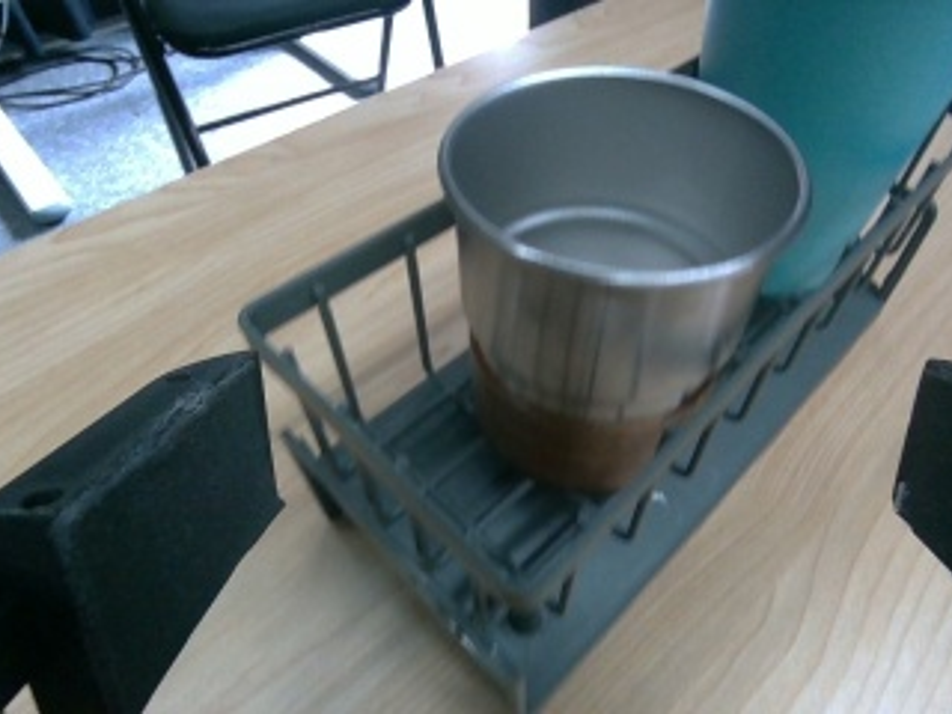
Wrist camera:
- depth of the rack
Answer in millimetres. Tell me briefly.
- Depth: 111mm.
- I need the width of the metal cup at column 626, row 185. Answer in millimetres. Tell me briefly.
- 67mm, roughly.
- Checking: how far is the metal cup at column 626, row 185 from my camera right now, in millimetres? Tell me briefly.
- That's 180mm.
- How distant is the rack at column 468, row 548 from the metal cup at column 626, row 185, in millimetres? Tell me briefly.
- That's roughly 112mm.
